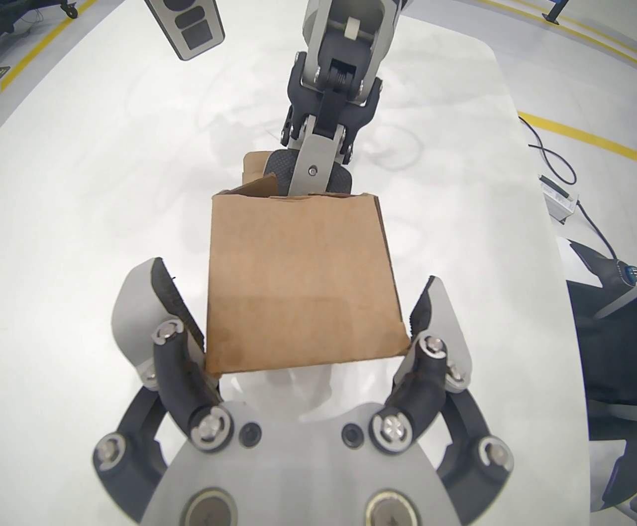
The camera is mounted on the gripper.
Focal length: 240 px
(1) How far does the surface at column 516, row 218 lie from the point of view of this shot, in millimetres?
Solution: Roughly 234 millimetres.
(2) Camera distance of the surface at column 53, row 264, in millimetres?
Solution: Roughly 172 millimetres.
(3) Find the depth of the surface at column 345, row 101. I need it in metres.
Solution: Roughly 0.117 metres.
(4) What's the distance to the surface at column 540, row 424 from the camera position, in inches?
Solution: Roughly 6.4 inches.
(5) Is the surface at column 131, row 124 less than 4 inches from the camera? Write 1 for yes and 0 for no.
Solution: 0
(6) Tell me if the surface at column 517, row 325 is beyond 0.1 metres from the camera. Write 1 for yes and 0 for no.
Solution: 1
